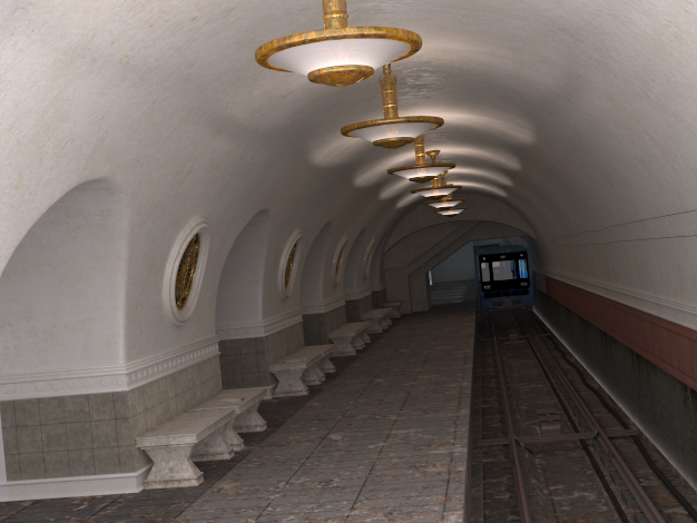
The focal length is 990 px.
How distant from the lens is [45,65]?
19.6ft

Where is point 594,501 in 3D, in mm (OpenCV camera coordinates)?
(2960, 2893, 11804)

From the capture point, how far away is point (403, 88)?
11.8 m

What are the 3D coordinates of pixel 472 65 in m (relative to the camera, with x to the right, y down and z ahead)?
(1.28, -2.02, 10.17)

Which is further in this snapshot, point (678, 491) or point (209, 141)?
point (678, 491)

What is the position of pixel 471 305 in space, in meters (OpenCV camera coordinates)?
(4.59, 1.64, 36.68)

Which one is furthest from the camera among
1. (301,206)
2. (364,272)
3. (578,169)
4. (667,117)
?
(364,272)

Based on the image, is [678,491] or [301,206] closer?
[678,491]

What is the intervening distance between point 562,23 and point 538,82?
266 cm

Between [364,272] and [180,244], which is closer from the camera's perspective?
[180,244]

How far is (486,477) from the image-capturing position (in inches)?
514

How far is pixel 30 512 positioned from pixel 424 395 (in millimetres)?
6465

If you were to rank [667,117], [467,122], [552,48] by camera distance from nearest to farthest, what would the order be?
[667,117] → [552,48] → [467,122]

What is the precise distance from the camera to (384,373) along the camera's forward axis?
1735cm

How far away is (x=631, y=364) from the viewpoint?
1565 cm

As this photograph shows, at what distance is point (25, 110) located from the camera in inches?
243

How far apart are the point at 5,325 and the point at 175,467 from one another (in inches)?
84.2

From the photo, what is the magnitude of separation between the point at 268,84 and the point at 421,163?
526 cm

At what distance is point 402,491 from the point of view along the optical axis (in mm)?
8424

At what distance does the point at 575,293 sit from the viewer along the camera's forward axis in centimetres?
2322

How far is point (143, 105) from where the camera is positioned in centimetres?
765

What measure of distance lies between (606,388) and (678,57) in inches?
552

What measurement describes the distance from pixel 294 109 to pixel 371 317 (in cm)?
1673
